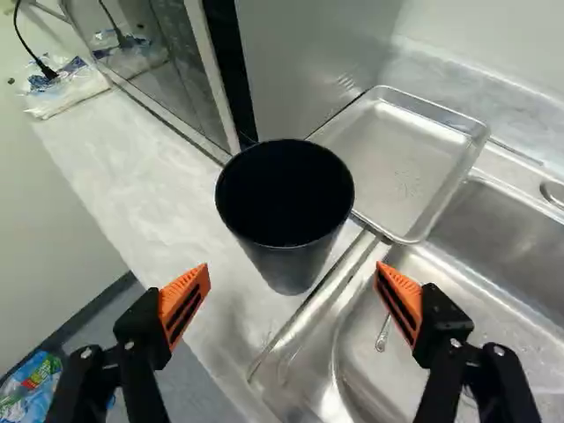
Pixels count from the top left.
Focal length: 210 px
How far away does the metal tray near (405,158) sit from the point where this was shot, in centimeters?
Roughly 36.9 cm.

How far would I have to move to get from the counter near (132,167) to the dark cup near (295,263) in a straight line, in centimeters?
My estimate is 38.4 cm.

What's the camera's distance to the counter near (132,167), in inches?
It's about 14.5 in away.

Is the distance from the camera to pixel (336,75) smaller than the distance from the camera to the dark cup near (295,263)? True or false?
false

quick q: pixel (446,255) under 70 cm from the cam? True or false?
true

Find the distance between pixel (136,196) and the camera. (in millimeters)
The camera is 337 mm from pixel (136,196).

